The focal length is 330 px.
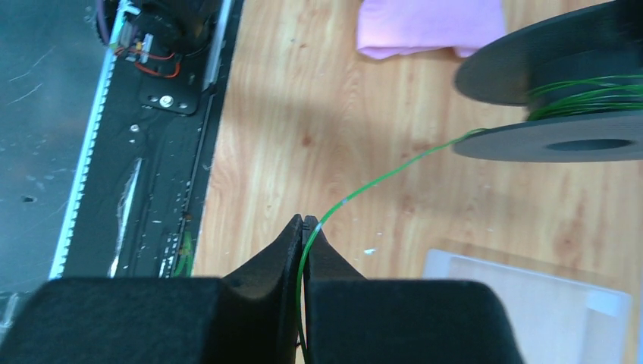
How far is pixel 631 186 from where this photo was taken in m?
0.538

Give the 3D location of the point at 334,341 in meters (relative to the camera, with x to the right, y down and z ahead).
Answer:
(0.001, 0.015, 0.030)

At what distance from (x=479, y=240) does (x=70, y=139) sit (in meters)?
0.562

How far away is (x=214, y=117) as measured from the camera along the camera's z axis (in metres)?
0.424

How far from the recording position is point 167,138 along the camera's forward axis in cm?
40.8

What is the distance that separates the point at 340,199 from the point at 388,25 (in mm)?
244

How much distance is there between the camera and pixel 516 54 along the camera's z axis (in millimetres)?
234

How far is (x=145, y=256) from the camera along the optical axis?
398 mm

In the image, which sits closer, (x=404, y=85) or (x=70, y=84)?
(x=70, y=84)

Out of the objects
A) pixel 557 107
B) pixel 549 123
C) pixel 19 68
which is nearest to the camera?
pixel 549 123

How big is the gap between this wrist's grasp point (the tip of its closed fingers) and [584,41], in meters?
0.218

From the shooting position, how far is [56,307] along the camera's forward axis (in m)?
0.032

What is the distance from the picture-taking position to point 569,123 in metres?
0.200

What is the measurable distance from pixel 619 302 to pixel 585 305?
48mm

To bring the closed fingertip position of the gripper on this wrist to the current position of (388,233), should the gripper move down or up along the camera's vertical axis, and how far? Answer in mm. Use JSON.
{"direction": "down", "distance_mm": 56}

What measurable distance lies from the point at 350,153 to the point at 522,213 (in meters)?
0.288

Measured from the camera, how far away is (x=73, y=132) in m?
0.387

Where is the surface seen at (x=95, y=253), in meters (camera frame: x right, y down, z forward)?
(-0.265, 0.088, 0.385)

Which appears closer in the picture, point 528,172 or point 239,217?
point 239,217

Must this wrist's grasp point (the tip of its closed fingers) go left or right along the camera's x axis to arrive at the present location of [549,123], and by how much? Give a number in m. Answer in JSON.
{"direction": "right", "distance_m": 0.152}

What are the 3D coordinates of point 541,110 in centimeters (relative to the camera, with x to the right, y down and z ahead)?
(17.3, -5.4, 25.0)

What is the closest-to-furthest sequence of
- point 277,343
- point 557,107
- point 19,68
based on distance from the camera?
point 277,343 < point 557,107 < point 19,68

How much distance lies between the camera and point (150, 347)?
0.030 m

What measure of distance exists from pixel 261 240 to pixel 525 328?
418 millimetres

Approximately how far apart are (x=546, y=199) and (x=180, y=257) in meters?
0.544

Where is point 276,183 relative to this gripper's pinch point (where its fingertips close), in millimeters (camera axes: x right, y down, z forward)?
(-50, -14, 283)
